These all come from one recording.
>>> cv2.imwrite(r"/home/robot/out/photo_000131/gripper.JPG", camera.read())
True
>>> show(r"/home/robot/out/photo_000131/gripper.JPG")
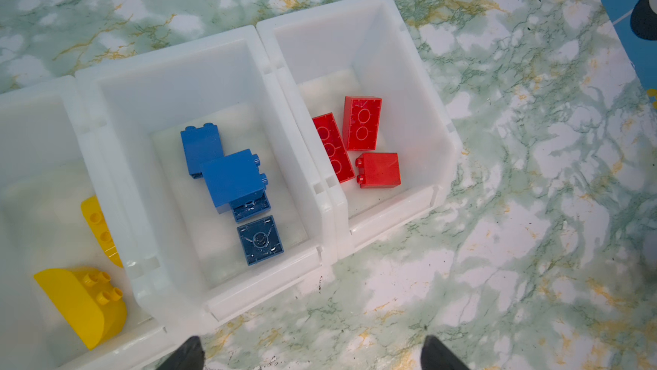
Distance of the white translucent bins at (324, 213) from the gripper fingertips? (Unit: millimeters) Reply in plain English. The white translucent bins at (324, 213) is located 94 millimeters from the end effector's fingertips.
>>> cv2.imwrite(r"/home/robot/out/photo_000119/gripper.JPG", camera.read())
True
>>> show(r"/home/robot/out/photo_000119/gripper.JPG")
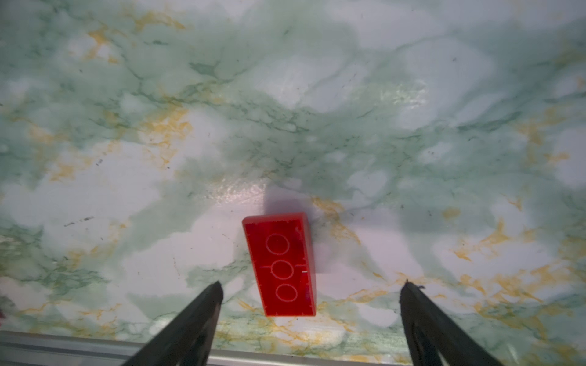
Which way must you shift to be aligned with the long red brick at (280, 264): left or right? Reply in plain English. The long red brick at (280, 264) is positioned to the gripper's left.
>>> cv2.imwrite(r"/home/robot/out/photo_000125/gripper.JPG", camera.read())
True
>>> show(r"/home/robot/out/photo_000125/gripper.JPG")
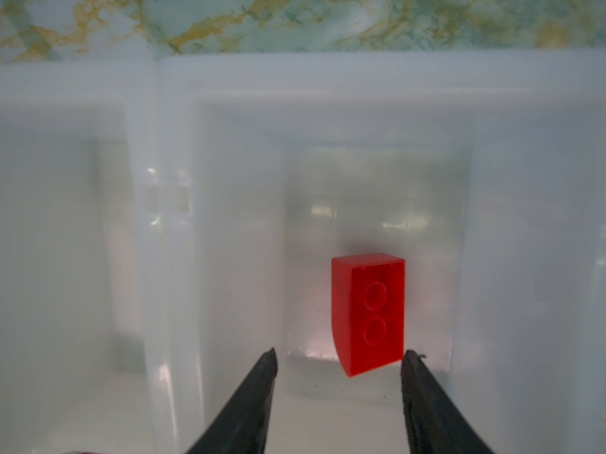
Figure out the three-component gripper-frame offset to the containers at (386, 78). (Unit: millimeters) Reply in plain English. For the tool tip to get to the containers at (386, 78), move it 13 millimeters to the right, 89 millimeters up and 7 millimeters forward.
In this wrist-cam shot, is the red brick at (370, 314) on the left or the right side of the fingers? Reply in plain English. The red brick at (370, 314) lies to the gripper's right.
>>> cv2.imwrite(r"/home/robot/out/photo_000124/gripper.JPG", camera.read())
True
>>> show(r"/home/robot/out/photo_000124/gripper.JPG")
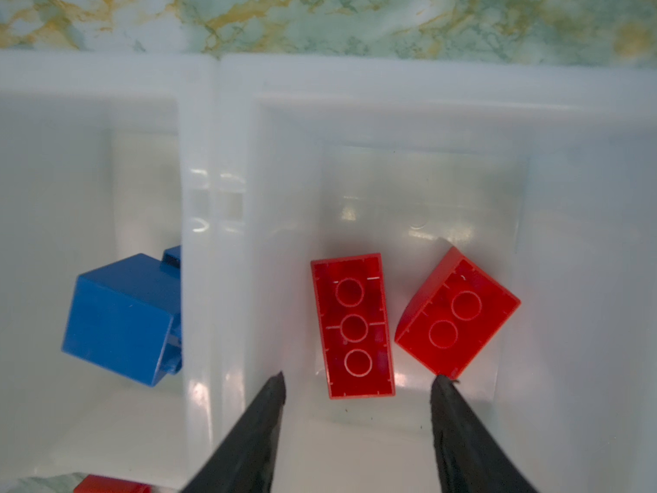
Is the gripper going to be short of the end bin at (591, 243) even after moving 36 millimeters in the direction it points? no
